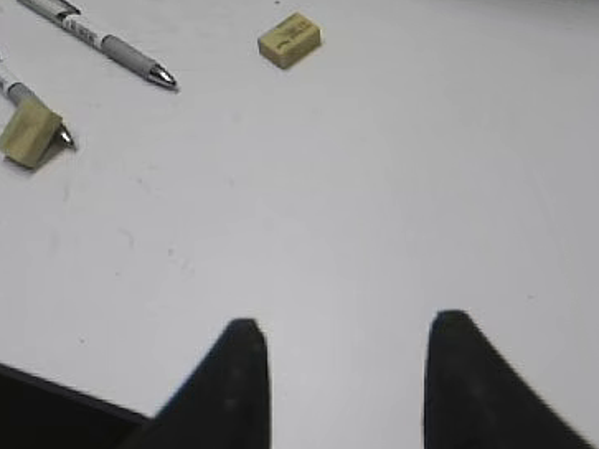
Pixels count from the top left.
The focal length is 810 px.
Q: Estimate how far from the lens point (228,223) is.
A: That's 40.4 centimetres.
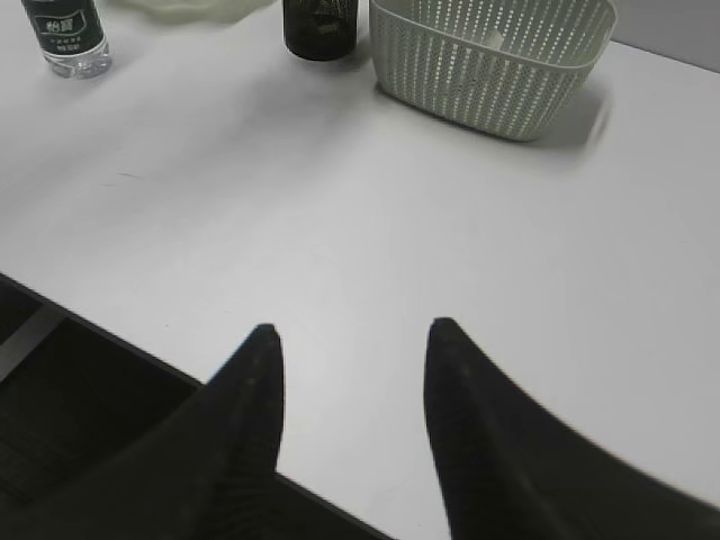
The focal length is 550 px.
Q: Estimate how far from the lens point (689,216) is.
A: That's 46.0 centimetres.
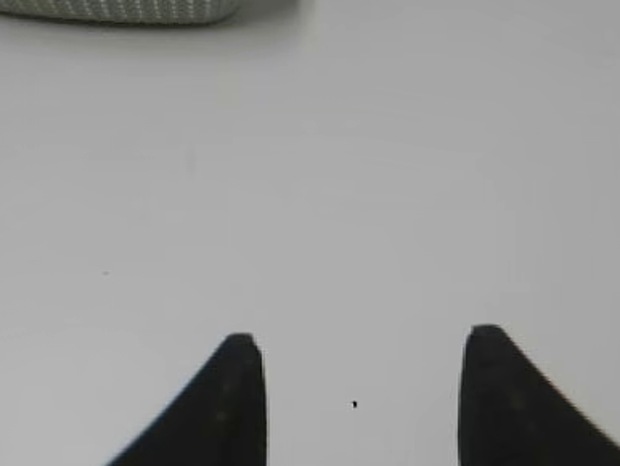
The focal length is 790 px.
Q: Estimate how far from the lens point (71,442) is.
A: That's 34.6 centimetres.
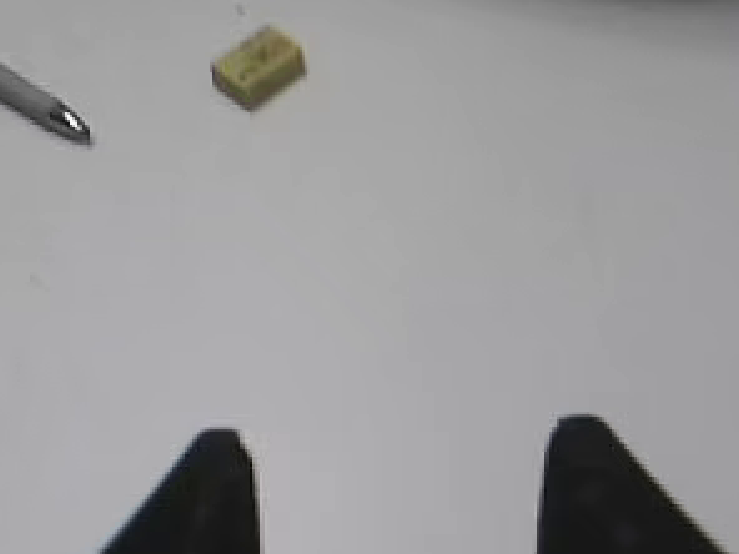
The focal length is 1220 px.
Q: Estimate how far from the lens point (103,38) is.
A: That's 50.1 centimetres.
